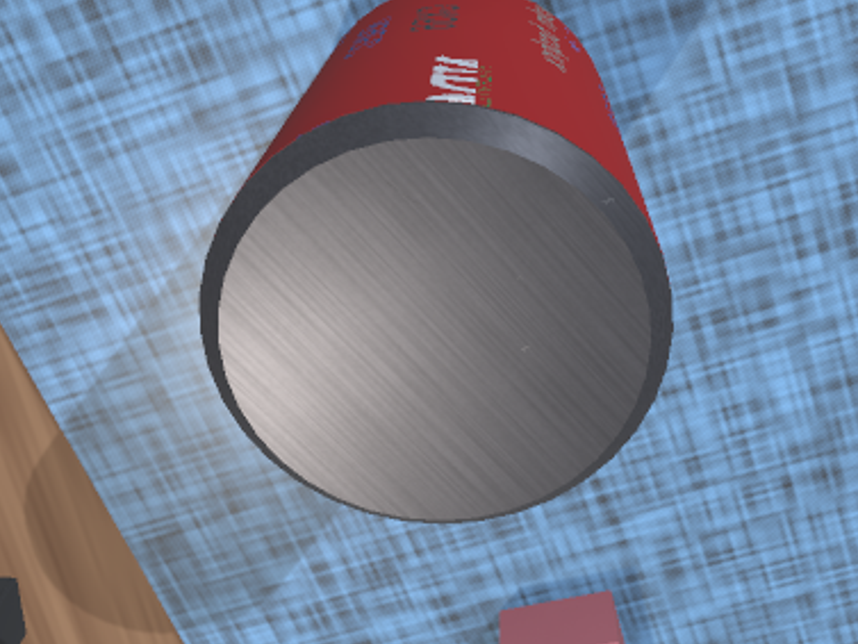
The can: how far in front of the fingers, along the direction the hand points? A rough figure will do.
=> 47 mm
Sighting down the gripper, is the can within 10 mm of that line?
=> No
